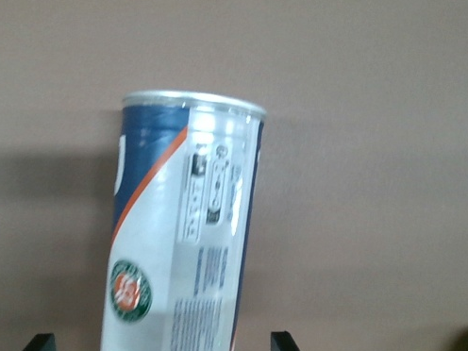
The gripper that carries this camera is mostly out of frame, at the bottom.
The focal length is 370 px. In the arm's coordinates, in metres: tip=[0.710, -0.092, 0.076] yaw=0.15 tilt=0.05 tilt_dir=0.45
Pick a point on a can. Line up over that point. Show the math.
Can: at (189, 145)
Where the gripper would land: (164, 332)
Offset right in the image ≈ 0.012 m
Offset up in the image ≈ 0.086 m
Image right, in the arm's axes = (cos(yaw), sin(yaw)) = (cos(0.15), sin(0.15)) = (0.989, 0.149)
Image up, in the arm's axes = (-sin(yaw), cos(yaw)) = (-0.149, 0.989)
Move = offset right × image right + offset up × image up = 0.012 × (0.989, 0.149) + 0.086 × (-0.149, 0.989) = (-0.001, 0.087) m
Target = tip + move = (0.710, -0.092) + (-0.001, 0.087) = (0.709, -0.005) m
Distance to move = √((-0.001)² + 0.087²) = 0.087 m
Lined up to begin with (within 0.02 m)? 0.087 ≥ 0.02, so no
